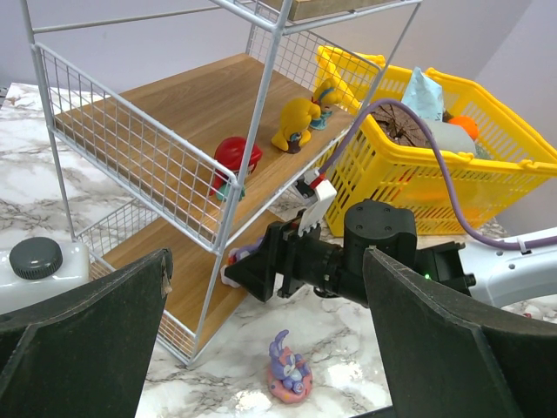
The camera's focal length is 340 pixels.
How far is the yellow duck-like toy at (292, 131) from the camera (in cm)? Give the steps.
Physical span ≈ 5.6 cm
Opposite edges: (284, 151), (307, 99)
Span in the image = √((307 − 284)² + (151 − 99)²) = 57 px
Depth = focal length × physical span ÷ span in the image = 340 × 5.6 ÷ 57 = 33.4 cm
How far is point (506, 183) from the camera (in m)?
0.62
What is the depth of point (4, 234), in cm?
46.4
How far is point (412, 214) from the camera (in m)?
0.34
